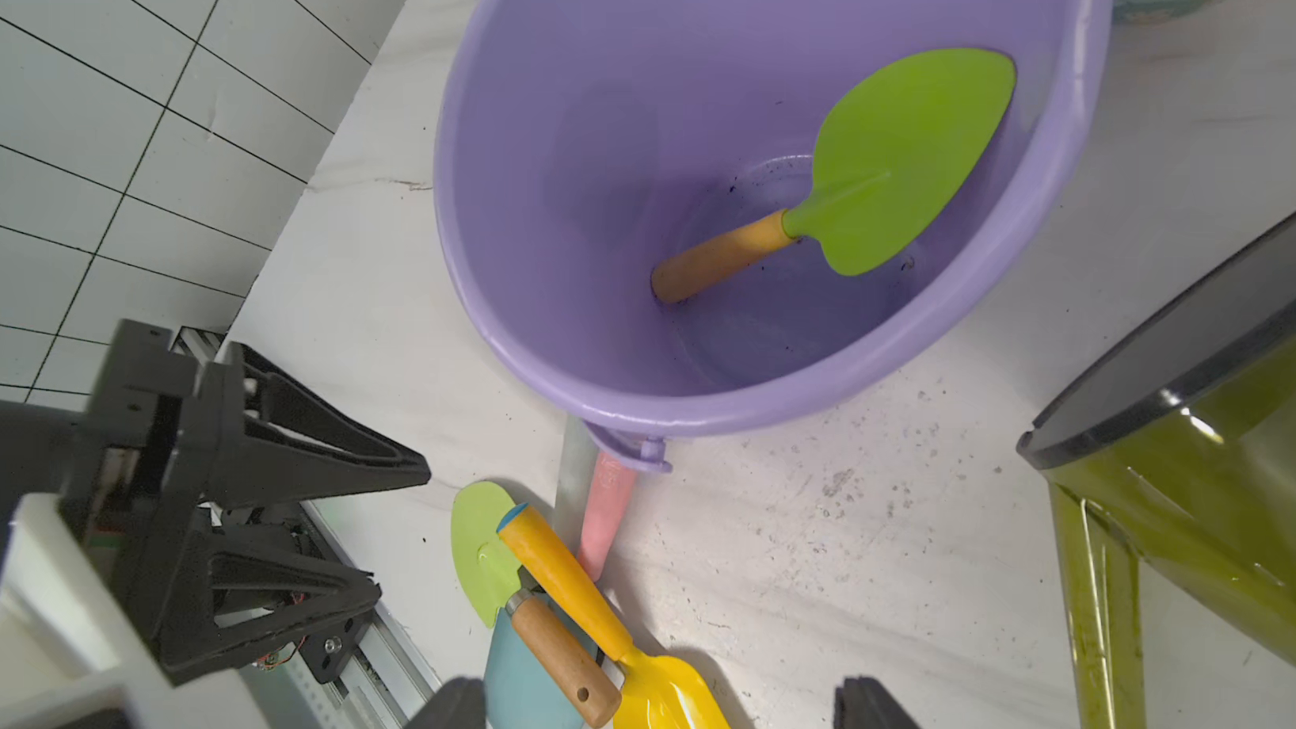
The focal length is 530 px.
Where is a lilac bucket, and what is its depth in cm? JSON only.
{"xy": [482, 272], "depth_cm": 19.5}
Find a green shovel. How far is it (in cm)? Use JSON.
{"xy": [901, 158], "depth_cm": 21.2}
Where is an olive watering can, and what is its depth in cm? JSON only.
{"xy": [1280, 502], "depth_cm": 16.4}
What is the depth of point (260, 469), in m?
0.150
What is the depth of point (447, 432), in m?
0.417
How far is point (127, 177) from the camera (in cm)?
47.4
